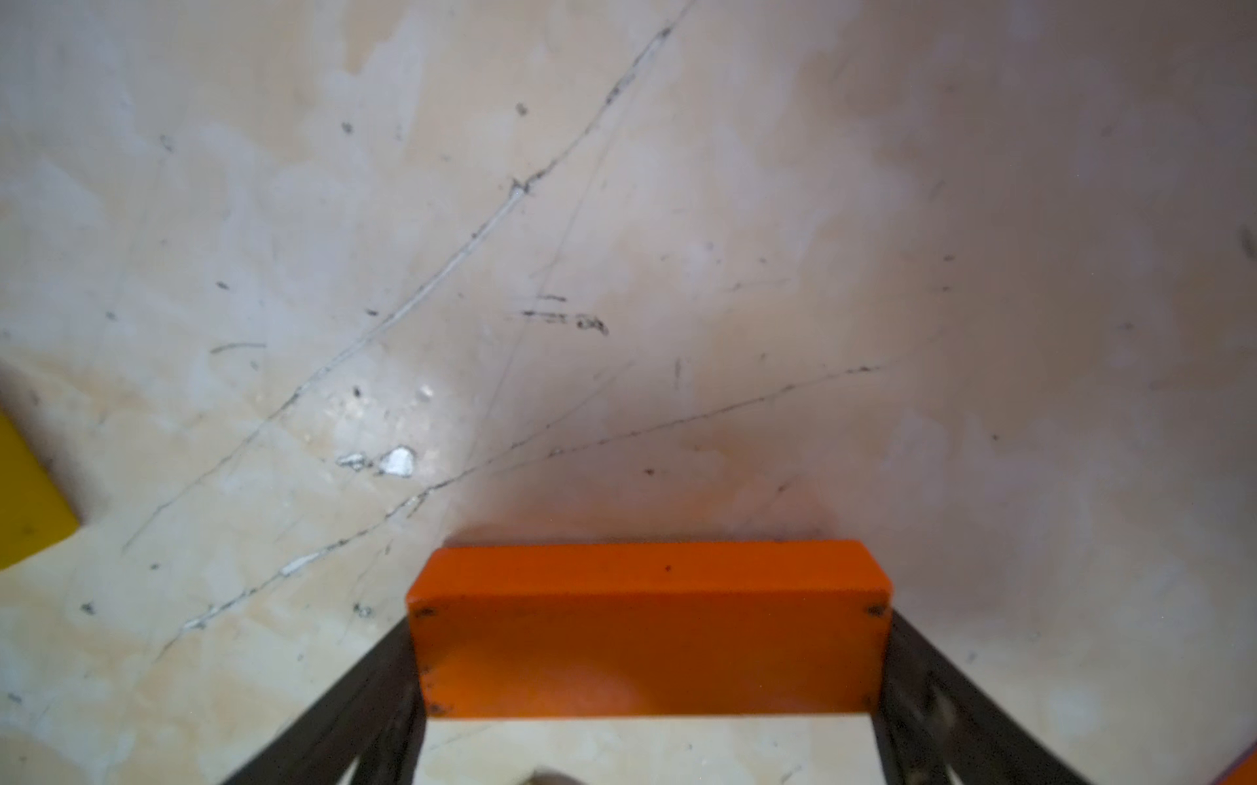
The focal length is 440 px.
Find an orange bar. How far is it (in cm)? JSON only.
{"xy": [652, 628], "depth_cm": 8.3}
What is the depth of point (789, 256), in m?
0.084
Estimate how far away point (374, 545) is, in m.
0.095
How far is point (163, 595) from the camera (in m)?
0.096
